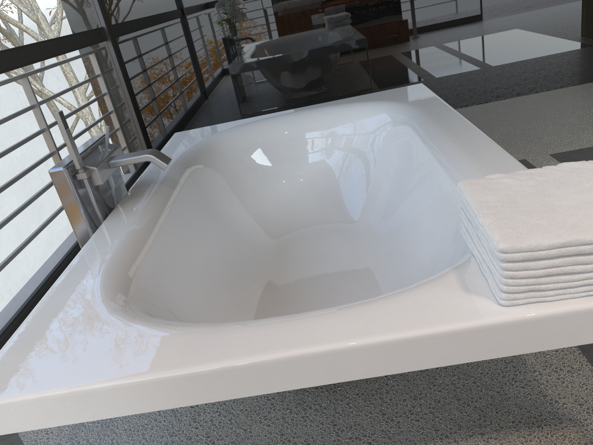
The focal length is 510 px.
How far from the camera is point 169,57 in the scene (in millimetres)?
3716

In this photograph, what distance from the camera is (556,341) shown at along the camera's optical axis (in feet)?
2.98

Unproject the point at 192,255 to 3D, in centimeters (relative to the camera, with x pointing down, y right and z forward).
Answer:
(14, -37, 183)

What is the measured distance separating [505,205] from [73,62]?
426cm

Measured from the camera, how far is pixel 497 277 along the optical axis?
92 centimetres

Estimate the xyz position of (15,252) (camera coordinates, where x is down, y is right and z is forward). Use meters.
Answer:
(0.29, -2.31, 4.22)

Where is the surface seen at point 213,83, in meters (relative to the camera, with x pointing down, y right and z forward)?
(-0.99, -0.61, 3.79)

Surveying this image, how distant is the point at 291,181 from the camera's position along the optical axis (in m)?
2.58

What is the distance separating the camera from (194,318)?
1.60 metres

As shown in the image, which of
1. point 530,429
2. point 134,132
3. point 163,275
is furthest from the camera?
point 134,132

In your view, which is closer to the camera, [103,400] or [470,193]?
[103,400]

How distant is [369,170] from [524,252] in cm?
159

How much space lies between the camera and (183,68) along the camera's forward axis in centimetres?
375

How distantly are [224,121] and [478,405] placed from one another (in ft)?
9.88

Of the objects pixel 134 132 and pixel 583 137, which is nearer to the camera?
pixel 583 137

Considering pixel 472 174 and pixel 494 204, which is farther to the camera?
pixel 472 174

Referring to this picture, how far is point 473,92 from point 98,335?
3438 millimetres

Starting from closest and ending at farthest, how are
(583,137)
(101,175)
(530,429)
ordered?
(530,429), (101,175), (583,137)

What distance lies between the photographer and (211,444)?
56.0 inches

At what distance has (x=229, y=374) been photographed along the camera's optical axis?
94 cm

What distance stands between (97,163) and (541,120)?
2.74m

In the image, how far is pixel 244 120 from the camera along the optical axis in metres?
2.68

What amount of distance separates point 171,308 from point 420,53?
2.92 meters
